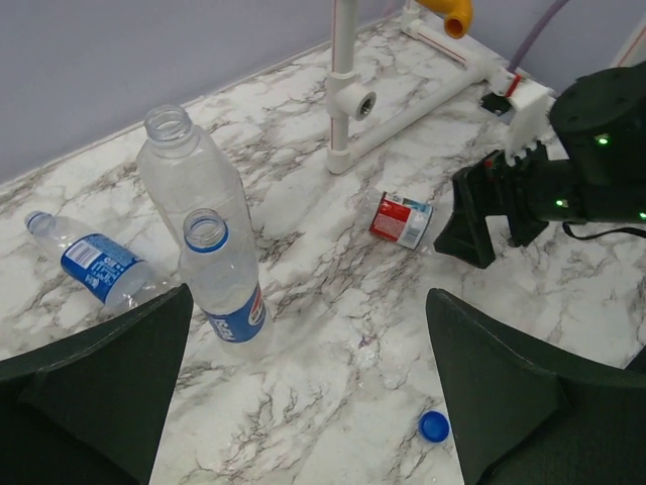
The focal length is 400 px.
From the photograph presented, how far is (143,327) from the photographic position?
110mm

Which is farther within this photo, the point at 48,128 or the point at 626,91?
the point at 48,128

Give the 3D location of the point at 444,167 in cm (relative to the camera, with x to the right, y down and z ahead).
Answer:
(18.4, -12.5, 61.5)

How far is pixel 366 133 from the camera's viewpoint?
2.009ft

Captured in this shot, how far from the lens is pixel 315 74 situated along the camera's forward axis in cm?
72.6

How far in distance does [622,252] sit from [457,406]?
0.569 meters

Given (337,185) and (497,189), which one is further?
(337,185)

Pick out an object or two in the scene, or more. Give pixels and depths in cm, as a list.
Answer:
- red-label bottle (401, 219): 49.3 cm

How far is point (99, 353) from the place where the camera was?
0.291 ft

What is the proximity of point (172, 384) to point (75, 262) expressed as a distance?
1.316 feet

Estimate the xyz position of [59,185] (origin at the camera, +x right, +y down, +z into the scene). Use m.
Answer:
(-0.395, -0.092, 0.578)

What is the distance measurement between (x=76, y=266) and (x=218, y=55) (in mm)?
420

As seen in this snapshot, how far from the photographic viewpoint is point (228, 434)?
1.353ft

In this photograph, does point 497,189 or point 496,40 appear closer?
point 497,189

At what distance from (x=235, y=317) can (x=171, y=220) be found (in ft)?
0.389

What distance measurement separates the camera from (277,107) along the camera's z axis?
0.676 m

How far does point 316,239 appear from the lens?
0.540m

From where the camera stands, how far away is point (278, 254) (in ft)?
1.728
